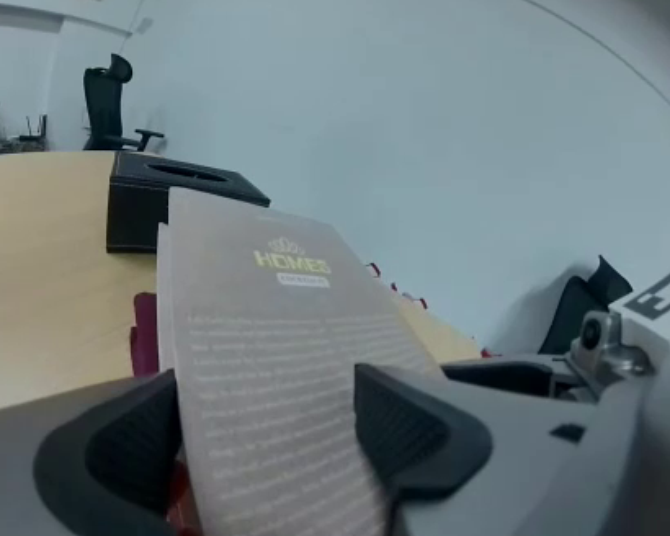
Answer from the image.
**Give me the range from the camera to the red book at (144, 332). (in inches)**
approx. 4.9 in

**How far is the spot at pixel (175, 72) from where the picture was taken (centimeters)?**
approx. 125.9 cm

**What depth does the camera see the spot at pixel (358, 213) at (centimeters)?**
approx. 131.0 cm

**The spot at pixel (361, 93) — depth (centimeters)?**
approx. 110.2 cm

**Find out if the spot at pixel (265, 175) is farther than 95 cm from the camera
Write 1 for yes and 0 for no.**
1

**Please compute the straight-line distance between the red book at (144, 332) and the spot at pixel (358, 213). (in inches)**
approx. 49.5 in

